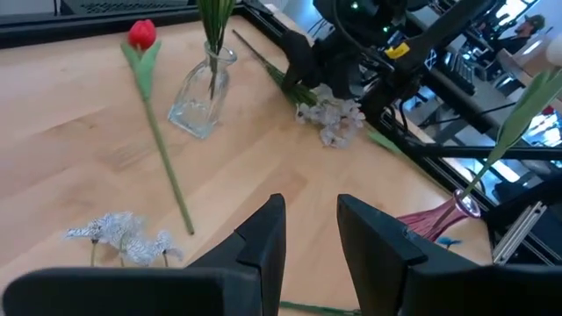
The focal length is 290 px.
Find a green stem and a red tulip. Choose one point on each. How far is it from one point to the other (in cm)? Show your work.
Green stem: pixel (151, 117), depth: about 35.2 cm
Red tulip: pixel (143, 30), depth: about 40.1 cm
Difference in the image plane: about 13.6 cm
Depth difference = 40.1 - 35.2 = 4.9 cm
Straight-line distance = sqrt(difference in the image plane^2 + depth difference^2) = sqrt(13.6^2 + 4.9^2) = 14.5 cm
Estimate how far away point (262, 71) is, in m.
0.550
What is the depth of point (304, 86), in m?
0.505
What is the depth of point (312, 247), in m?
0.354
